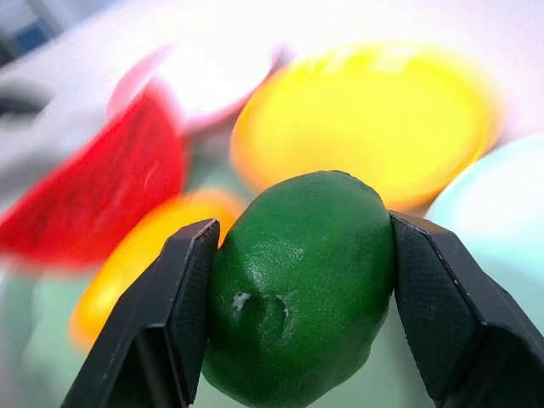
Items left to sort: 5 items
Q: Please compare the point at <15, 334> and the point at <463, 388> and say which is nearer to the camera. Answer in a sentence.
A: The point at <463, 388> is closest.
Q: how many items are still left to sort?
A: There are 5 items left to sort.
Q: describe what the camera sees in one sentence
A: A gripper with black fingers holds a dark green round fruit, with a blurry red wedge, an orange-yellow item and yellow, pink-and-white and pale blue dishes behind it.
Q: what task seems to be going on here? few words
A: Picking up or placing a green fruit
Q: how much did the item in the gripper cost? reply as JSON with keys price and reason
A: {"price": null, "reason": "can't tell the cost from a photo"}
